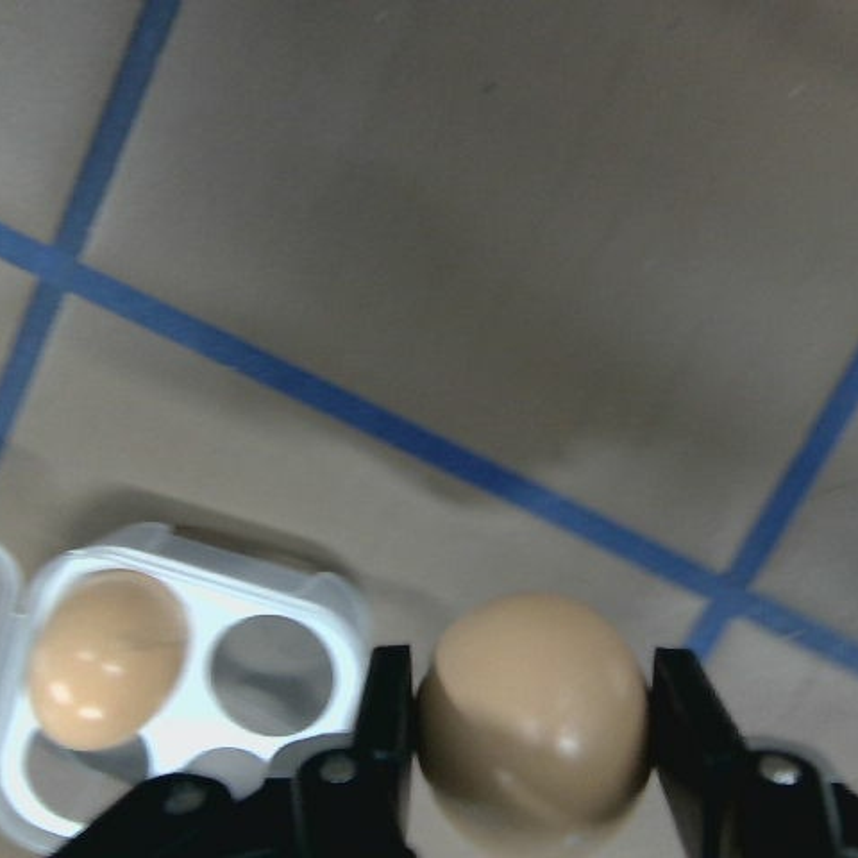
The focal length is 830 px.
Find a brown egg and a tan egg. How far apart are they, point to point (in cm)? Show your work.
Brown egg: at (535, 696), depth ≈ 12.6 cm
Tan egg: at (109, 651), depth ≈ 21.6 cm
Difference in the image plane ≈ 10.4 cm
Depth difference = 21.6 - 12.6 = 9.0 cm
Straight-line distance = √(difference in the image plane² + depth difference²) = √(10.4² + 9.0²) = 13.8 cm
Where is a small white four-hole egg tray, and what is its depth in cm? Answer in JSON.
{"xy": [188, 728], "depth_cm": 25.2}
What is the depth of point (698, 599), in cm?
27.2
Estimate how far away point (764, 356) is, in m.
0.26
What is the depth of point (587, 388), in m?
0.26
